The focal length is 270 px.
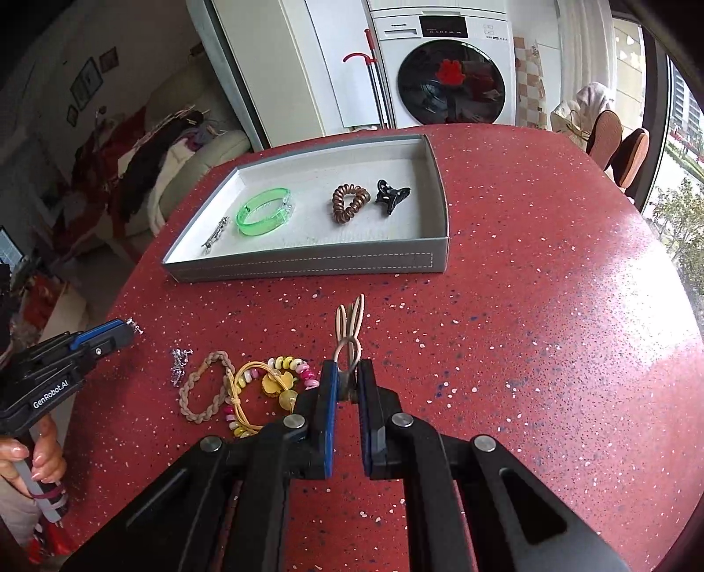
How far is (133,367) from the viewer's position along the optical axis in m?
0.223

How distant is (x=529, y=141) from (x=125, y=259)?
172.0 centimetres

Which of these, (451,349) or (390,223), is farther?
(390,223)

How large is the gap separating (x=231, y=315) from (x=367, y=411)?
18.5 cm

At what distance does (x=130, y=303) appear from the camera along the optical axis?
29.8 centimetres

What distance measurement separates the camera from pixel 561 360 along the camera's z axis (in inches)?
5.34

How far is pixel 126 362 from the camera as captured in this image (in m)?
0.231

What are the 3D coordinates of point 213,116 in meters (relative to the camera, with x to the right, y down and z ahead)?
(-0.707, -0.987, 1.079)

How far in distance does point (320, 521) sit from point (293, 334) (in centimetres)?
13.4

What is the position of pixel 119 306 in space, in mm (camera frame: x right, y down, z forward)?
(-343, 9, 306)

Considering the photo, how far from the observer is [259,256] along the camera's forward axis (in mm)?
216

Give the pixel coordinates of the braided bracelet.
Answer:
[206, 391]

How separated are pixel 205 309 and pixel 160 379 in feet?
0.276

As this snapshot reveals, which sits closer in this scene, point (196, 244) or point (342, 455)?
point (342, 455)

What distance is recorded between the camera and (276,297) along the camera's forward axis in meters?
0.228

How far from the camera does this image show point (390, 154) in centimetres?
31.9

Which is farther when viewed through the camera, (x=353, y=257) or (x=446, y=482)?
(x=353, y=257)

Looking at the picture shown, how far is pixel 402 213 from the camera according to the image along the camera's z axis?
0.251 metres
